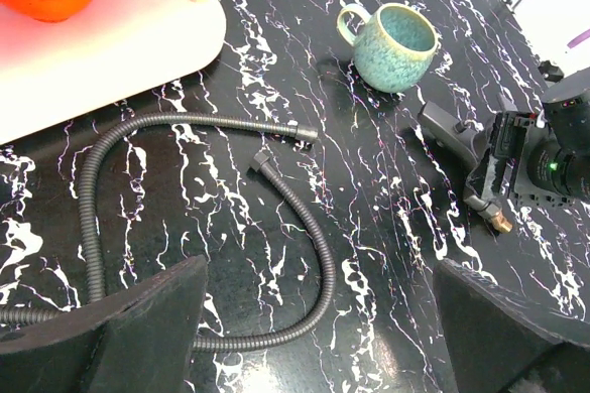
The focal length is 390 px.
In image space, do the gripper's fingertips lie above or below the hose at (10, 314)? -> Above
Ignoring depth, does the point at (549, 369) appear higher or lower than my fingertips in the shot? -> Lower
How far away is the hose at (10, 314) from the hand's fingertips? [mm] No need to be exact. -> Approx. 297 mm
